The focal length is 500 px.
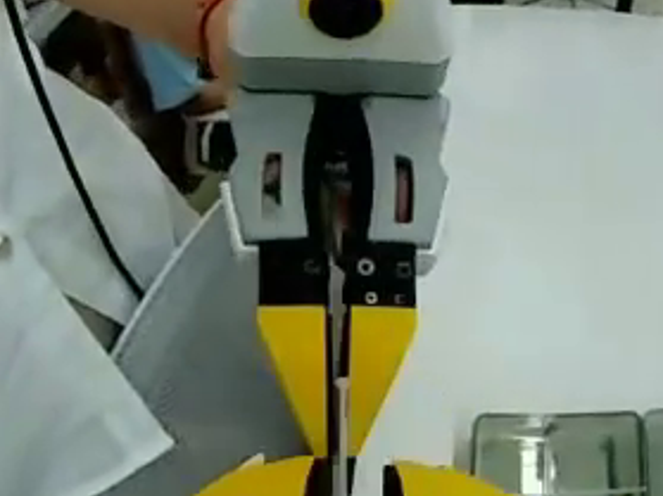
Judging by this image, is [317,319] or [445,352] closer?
[317,319]

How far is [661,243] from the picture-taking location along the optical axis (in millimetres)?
389

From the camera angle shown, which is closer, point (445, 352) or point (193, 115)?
point (445, 352)

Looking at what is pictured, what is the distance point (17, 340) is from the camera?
205 millimetres

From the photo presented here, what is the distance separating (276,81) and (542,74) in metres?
0.500

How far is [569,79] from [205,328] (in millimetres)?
510

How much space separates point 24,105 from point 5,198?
55 millimetres

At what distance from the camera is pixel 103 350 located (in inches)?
9.39

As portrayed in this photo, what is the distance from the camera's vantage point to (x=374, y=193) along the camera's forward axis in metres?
0.165

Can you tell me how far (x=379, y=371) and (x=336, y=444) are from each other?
26 mm

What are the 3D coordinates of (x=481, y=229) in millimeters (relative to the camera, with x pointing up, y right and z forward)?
(17, 134, 438)

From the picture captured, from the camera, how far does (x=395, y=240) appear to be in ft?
0.524

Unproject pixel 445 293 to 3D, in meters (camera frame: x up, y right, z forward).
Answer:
(-0.038, 0.094, 0.407)

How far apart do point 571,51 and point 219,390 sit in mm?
594

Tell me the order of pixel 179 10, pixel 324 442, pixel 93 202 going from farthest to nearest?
pixel 93 202 > pixel 179 10 > pixel 324 442

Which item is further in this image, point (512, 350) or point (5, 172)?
point (512, 350)

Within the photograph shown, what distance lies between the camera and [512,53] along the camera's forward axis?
1.938 ft

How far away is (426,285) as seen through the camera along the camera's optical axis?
1.358 feet

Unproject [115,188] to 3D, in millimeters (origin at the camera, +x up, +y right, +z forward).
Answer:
(37, -139, 300)

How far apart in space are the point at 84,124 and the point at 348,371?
0.246m

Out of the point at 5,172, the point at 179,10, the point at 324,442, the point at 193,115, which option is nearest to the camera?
the point at 324,442

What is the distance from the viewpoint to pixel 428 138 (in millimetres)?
173

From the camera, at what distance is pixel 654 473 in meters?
0.257
